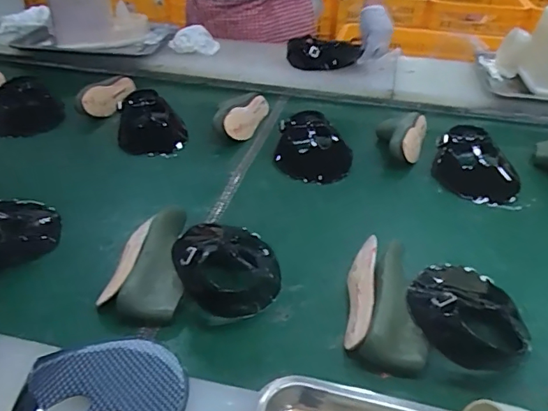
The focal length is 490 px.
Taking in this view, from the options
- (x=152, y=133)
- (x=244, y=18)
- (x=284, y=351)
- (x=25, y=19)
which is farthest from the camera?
(x=25, y=19)

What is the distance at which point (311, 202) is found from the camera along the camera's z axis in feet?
2.69

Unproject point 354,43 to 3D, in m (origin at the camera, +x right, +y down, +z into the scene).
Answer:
(0.198, -0.398, 1.187)

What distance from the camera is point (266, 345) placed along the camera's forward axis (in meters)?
0.59

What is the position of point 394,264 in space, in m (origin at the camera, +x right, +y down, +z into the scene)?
(0.149, 0.073, 0.603)

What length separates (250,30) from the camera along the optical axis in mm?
1386

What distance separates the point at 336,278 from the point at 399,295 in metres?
0.12

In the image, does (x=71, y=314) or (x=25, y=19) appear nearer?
(x=71, y=314)

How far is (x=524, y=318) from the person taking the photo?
0.62 meters

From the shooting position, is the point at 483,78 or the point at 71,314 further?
the point at 483,78

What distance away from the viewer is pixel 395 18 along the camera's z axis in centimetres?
210.0

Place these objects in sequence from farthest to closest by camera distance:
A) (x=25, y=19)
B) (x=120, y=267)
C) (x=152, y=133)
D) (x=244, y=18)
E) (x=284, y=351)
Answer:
(x=25, y=19), (x=244, y=18), (x=152, y=133), (x=120, y=267), (x=284, y=351)

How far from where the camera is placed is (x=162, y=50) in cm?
134.9

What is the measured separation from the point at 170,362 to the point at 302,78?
89.8cm

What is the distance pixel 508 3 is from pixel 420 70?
47.57 inches

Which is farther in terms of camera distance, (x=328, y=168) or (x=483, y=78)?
(x=483, y=78)

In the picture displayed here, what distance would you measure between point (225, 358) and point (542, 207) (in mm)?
601

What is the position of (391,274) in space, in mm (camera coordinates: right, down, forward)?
(141, 83, 586)

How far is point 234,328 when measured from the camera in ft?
1.99

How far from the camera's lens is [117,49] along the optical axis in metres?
1.35

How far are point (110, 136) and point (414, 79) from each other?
722mm

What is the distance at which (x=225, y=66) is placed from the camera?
4.205 ft

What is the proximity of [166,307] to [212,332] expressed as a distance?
0.210ft
